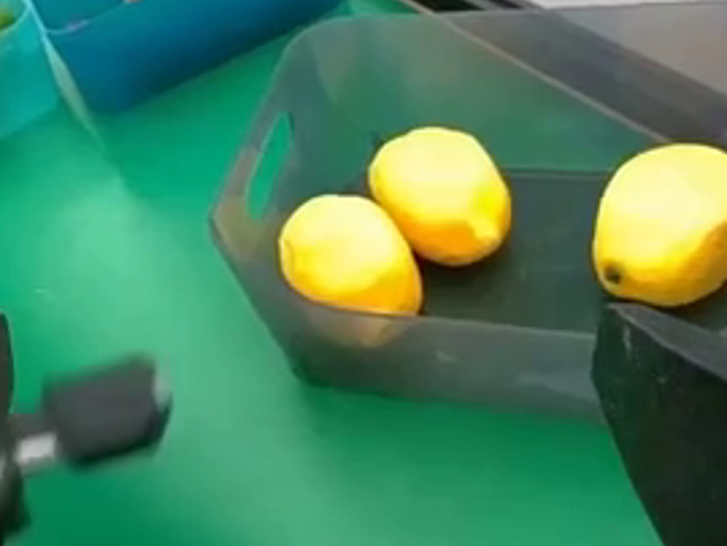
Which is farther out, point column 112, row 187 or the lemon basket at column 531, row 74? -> point column 112, row 187
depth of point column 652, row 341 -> 0.101m
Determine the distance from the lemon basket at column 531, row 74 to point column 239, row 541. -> 0.228m
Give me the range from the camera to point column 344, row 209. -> 0.348m
